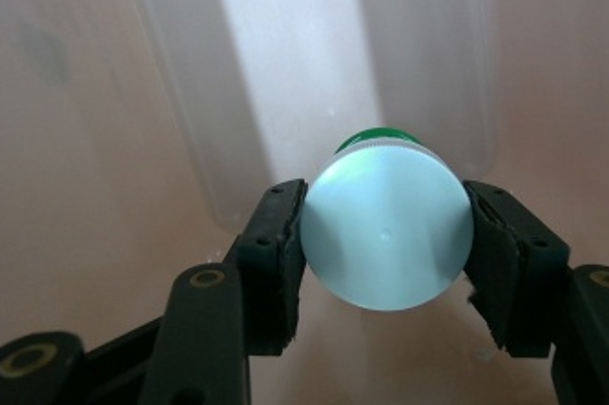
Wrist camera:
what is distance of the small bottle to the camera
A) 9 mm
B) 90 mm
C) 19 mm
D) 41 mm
B
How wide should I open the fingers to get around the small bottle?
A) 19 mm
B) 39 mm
B
